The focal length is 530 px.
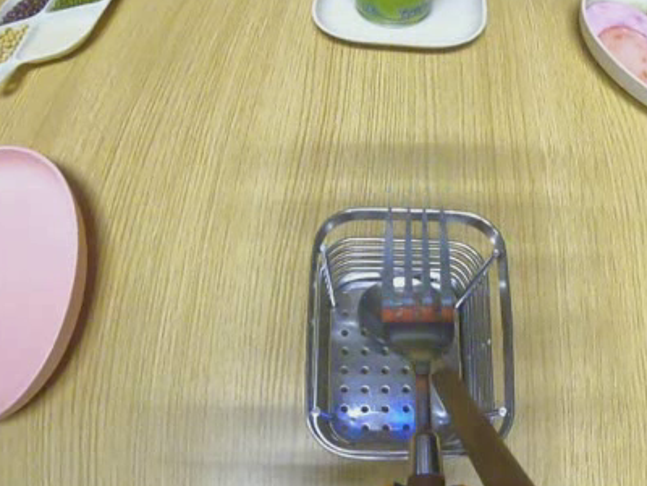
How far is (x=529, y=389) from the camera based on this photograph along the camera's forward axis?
26.1 cm

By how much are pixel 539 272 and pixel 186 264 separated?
209 millimetres

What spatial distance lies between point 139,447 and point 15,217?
0.20 metres

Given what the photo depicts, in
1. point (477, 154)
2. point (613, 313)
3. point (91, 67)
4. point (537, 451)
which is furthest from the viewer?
point (91, 67)

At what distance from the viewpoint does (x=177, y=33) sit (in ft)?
1.35

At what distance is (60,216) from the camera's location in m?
0.32

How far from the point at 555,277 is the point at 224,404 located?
20.7 cm

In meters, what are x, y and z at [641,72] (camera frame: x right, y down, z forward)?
(0.233, -0.157, 0.333)

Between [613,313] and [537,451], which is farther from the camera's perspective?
[613,313]

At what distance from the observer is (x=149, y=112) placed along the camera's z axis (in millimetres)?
372

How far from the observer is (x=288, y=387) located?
0.28 meters

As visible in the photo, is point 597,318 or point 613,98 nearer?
point 597,318

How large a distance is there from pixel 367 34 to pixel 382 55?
2.6cm

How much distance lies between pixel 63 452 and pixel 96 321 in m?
0.10

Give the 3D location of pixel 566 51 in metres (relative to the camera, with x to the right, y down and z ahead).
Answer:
(0.185, -0.181, 0.366)

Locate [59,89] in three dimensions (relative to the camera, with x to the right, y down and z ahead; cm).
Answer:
(-23.1, -14.9, 39.6)

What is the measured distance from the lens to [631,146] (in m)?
0.32

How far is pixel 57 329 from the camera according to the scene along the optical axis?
0.28 metres

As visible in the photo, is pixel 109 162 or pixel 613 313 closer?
pixel 613 313

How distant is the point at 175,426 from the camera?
0.28 m

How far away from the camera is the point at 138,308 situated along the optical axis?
0.30 m

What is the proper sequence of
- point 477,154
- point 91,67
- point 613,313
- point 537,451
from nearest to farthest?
point 537,451 → point 613,313 → point 477,154 → point 91,67

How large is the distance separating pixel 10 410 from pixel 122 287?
0.12 m
